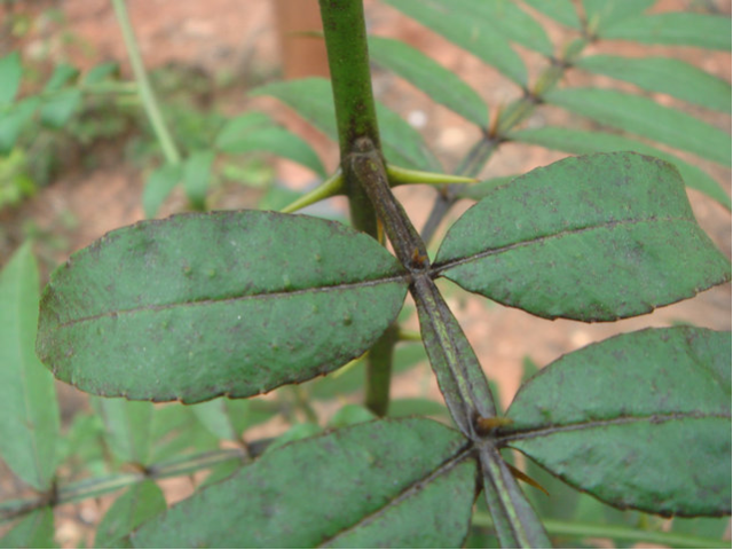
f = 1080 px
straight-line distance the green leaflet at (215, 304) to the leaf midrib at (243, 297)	3 millimetres
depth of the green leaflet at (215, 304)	120 millimetres
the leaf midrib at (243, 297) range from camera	120 millimetres
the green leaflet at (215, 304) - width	20 millimetres
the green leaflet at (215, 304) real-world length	41 millimetres
